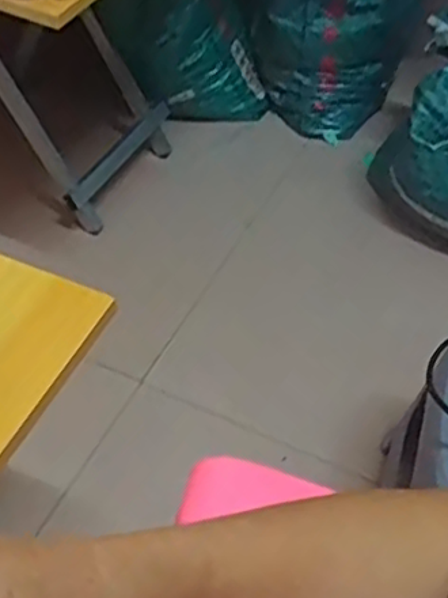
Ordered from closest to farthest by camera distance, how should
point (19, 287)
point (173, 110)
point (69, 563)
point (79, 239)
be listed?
point (69, 563)
point (19, 287)
point (79, 239)
point (173, 110)

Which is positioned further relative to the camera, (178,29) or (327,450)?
(178,29)

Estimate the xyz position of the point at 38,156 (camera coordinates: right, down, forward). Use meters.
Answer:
(-0.269, -0.206, 1.167)

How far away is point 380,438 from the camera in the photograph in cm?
99.6

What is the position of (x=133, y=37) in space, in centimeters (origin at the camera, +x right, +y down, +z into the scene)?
(-14.5, -41.9, 128.4)

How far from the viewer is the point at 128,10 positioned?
125.7 cm

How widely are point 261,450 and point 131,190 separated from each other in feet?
1.85

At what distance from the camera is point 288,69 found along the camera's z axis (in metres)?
1.38

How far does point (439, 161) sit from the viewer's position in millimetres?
1064

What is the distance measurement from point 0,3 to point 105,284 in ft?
1.83

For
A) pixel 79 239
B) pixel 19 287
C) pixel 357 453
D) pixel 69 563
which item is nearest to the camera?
pixel 69 563

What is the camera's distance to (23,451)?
1.10 meters

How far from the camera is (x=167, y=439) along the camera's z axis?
1.05 m

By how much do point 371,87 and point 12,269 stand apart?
0.97 m

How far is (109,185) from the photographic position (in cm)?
135.6

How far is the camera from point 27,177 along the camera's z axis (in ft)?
3.93

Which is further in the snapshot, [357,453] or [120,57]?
[120,57]

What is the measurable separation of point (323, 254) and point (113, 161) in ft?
1.26

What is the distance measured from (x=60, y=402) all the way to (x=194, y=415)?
0.19 meters

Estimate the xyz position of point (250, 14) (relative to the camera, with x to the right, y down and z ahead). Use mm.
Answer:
(45, -485, 1359)

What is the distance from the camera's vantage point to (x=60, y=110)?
4.270 feet

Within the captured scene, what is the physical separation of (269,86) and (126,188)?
31.4 centimetres

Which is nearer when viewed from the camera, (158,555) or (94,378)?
(158,555)
